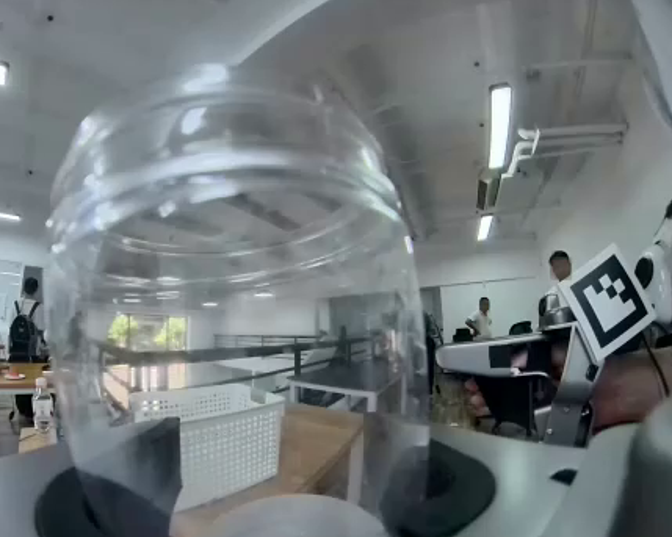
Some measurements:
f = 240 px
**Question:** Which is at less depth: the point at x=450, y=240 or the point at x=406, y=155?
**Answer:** point at x=406, y=155

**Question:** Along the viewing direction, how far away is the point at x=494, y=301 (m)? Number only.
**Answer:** 5.14

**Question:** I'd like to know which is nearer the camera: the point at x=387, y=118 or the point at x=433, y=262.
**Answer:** point at x=387, y=118

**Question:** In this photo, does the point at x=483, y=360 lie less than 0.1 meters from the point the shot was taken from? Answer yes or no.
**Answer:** no

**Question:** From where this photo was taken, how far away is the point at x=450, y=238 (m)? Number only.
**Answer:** 5.80

